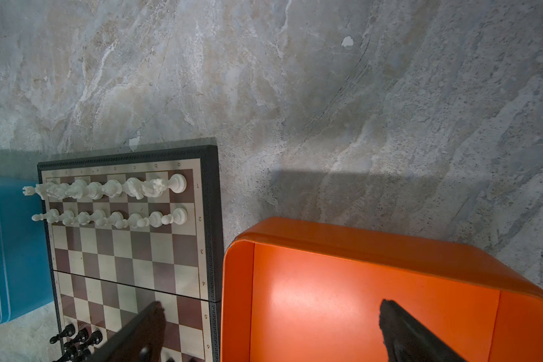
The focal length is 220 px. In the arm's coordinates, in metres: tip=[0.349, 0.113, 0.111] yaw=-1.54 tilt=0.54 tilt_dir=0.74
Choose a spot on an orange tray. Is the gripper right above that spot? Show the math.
Orange tray: pixel (310, 277)
Going straight down, the gripper lands at: (310, 242)
Offset right in the picture ≈ 0.000 m
Offset up in the picture ≈ -0.029 m
Picture right, in the arm's axes = (cos(yaw), sin(yaw)) = (cos(-1.54), sin(-1.54)) = (0.031, -1.000)
Picture up, in the arm's axes = (-sin(yaw), cos(yaw)) = (1.000, 0.031)
Move = offset right × picture right + offset up × picture up = 0.000 × (0.031, -1.000) + (-0.029) × (1.000, 0.031) = (-0.029, -0.001) m
Target = tip + move = (0.349, 0.113) + (-0.029, -0.001) = (0.320, 0.112) m
Distance to move = √((-0.029)² + (-0.001)²) = 0.029 m
Lined up (within 0.02 m)? 0.029 ≥ 0.02, so no
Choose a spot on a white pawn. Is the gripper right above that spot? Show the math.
White pawn: pixel (53, 213)
Going straight down, the gripper lands at: (310, 242)
Offset right in the picture ≈ -0.341 m
Offset up in the picture ≈ 0.009 m
Picture right, in the arm's axes = (cos(yaw), sin(yaw)) = (cos(-1.54), sin(-1.54)) = (0.031, -1.000)
Picture up, in the arm's axes = (-sin(yaw), cos(yaw)) = (1.000, 0.031)
Move = offset right × picture right + offset up × picture up = -0.341 × (0.031, -1.000) + 0.009 × (1.000, 0.031) = (-0.002, 0.341) m
Target = tip + move = (0.349, 0.113) + (-0.002, 0.341) = (0.347, 0.454) m
Distance to move = √((-0.002)² + 0.341²) = 0.341 m
Lined up (within 0.02 m)? 0.341 ≥ 0.02, so no
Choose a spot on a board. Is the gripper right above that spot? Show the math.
Board: pixel (115, 270)
Going straight down, the gripper lands at: (310, 242)
Offset right in the picture ≈ -0.236 m
Offset up in the picture ≈ -0.054 m
Picture right, in the arm's axes = (cos(yaw), sin(yaw)) = (cos(-1.54), sin(-1.54)) = (0.031, -1.000)
Picture up, in the arm's axes = (-sin(yaw), cos(yaw)) = (1.000, 0.031)
Move = offset right × picture right + offset up × picture up = -0.236 × (0.031, -1.000) + (-0.054) × (1.000, 0.031) = (-0.061, 0.234) m
Target = tip + move = (0.349, 0.113) + (-0.061, 0.234) = (0.288, 0.347) m
Distance to move = √((-0.061)² + 0.234²) = 0.242 m
Lined up (within 0.02 m)? 0.242 ≥ 0.02, so no
